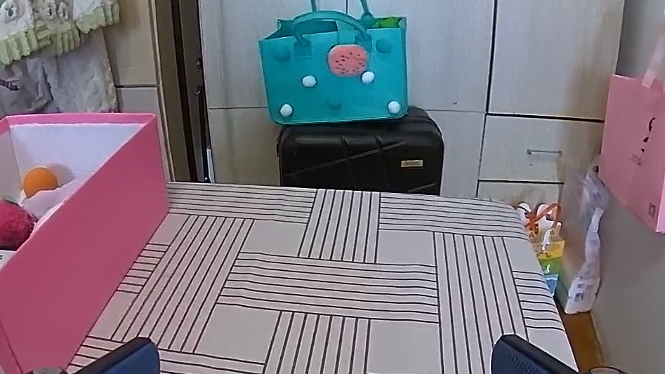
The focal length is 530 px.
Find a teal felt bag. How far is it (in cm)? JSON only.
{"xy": [331, 65], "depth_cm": 101.1}
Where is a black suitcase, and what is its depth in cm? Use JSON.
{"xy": [397, 157], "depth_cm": 107.4}
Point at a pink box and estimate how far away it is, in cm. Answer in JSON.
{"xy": [42, 302], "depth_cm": 31.5}
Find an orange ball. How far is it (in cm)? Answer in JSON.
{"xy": [38, 179], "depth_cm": 50.2}
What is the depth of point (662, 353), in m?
0.88
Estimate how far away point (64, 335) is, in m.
0.34
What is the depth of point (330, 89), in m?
1.05
